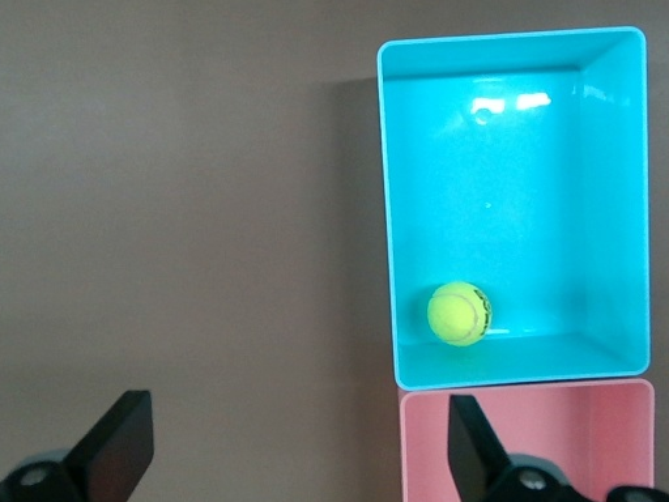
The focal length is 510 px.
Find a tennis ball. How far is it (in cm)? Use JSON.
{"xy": [460, 313], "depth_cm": 51.2}
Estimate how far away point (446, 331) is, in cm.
51.9
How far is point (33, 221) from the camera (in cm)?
55.6
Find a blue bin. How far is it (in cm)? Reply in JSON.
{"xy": [609, 194], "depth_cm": 51.3}
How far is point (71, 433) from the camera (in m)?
0.572
